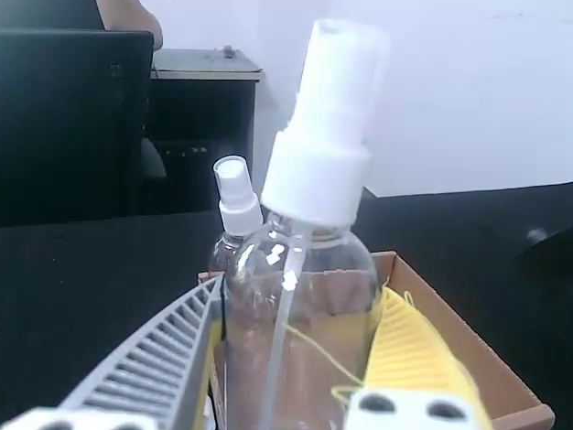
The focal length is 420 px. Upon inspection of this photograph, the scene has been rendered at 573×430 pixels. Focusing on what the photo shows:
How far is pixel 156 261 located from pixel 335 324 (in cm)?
30.5

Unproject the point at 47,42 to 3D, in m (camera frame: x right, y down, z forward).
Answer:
(-0.297, -0.214, 0.508)

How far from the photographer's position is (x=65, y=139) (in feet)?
1.941

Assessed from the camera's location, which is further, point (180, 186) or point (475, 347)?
point (180, 186)

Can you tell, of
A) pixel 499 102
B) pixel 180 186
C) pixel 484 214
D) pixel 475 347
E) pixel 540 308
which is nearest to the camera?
pixel 475 347

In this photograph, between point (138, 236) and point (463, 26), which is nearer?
point (138, 236)

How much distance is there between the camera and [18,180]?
1.946 ft

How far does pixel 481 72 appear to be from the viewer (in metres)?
0.816

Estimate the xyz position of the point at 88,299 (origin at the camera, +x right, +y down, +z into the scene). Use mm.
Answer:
(-155, 66, 325)

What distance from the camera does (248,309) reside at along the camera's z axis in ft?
0.342

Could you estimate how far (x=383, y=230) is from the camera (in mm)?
459

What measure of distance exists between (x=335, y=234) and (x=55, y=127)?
0.595m

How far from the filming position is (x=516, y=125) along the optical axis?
2.480 feet

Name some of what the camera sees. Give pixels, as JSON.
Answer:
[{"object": "clear bottle", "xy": [297, 335]}]

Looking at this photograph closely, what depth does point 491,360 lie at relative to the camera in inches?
9.60

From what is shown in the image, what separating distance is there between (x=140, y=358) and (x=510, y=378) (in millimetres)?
216

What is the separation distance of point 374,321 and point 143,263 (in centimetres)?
30.8

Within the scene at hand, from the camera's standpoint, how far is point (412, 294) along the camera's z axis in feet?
1.003
